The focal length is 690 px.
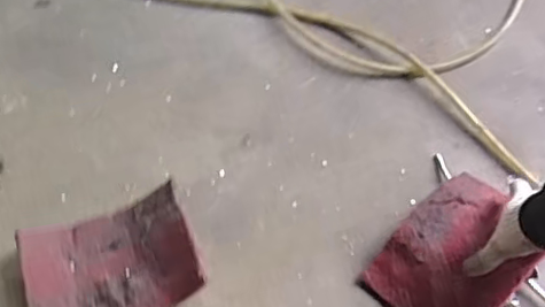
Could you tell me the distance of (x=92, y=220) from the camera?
85.0cm

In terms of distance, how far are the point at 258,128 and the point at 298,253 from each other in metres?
0.193

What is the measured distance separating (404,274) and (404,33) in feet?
1.252

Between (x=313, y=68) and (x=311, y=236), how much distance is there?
0.851 feet

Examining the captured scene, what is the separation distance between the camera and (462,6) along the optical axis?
1.059 meters

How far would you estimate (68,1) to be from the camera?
3.480ft

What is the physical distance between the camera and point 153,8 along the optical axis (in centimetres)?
105.4

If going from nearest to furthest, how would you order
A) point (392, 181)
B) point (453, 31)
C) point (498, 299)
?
point (498, 299) < point (392, 181) < point (453, 31)

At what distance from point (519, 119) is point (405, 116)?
0.510ft

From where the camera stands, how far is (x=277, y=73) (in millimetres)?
980

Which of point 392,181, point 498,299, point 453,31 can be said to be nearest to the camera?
point 498,299

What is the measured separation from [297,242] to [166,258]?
0.161 meters

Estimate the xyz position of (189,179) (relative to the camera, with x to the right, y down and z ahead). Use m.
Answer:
(-0.108, 0.035, 0.901)

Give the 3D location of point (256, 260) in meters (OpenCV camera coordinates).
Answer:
(-0.019, 0.129, 0.834)

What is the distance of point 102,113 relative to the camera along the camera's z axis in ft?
3.136

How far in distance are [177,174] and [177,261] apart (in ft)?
0.489

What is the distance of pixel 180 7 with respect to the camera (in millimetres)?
1056

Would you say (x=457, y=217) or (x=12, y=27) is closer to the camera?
(x=457, y=217)

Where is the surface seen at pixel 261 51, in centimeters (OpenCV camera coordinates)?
(-1.6, -14.7, 99.9)

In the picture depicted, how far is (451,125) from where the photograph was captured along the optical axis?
927 millimetres

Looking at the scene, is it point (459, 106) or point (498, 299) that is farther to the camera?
point (459, 106)

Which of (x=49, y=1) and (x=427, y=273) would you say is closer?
(x=427, y=273)

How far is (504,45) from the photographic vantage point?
3.321 feet
